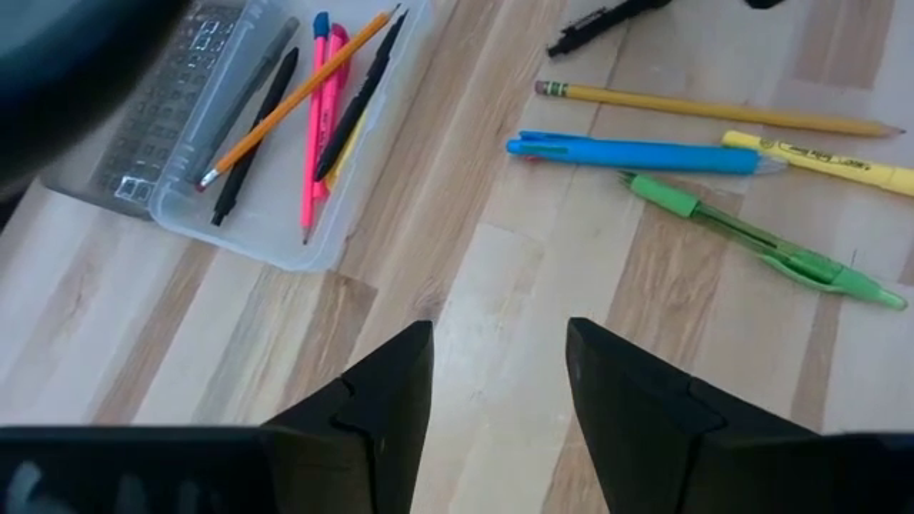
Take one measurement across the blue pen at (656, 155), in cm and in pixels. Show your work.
Physical size: about 14.9 cm
Endpoints: (507, 144), (786, 166)
Apparent size = sqrt((786 - 507)^2 + (166 - 144)^2) = 280 px
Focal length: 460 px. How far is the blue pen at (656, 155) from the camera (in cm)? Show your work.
Distance = focal length * physical size / apparent size = 460 * 14.9 / 280 = 24.5 cm
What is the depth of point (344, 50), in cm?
31.8
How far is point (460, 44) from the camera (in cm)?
32.1
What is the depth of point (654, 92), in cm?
27.3
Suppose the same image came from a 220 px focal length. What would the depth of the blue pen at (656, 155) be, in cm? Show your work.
Distance = focal length * physical size / apparent size = 220 * 14.9 / 280 = 11.7 cm
